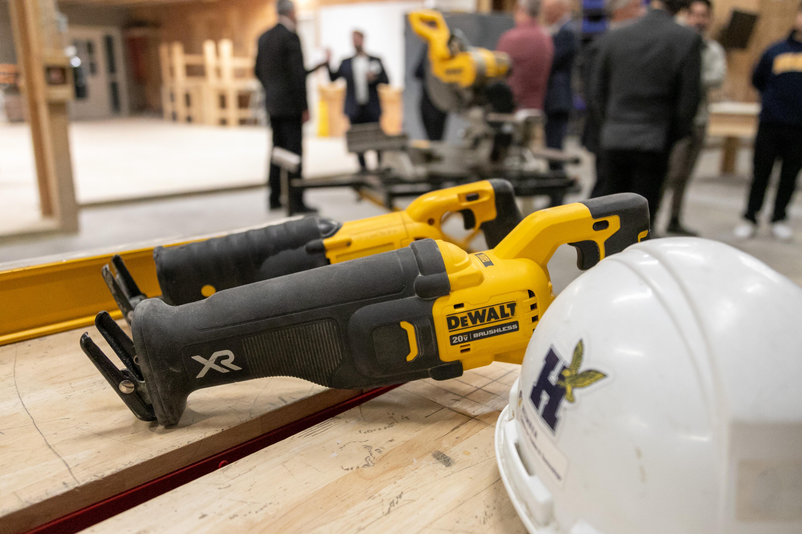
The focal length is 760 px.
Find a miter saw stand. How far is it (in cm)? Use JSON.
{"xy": [456, 162], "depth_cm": 357.1}
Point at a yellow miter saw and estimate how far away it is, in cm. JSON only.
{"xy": [456, 64], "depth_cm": 331.2}
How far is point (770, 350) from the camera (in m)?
1.361
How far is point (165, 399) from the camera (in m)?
1.653
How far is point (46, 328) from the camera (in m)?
2.029
